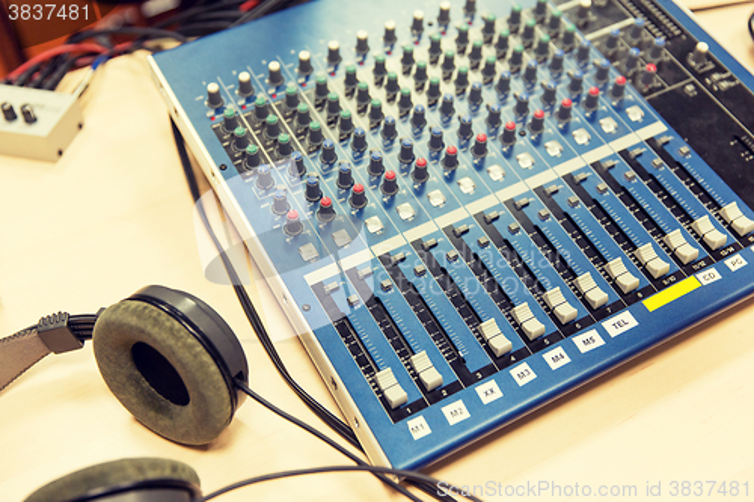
the yellow fader strip seen at 671,293 camera distance - 28.0 inches
3D distance between the headphone ear cushion seen at 162,373 and the yellow fader strip seen at 671,293 - 14.4 inches
the headphone ear cushion seen at 162,373 distance from viewpoint - 25.1 inches
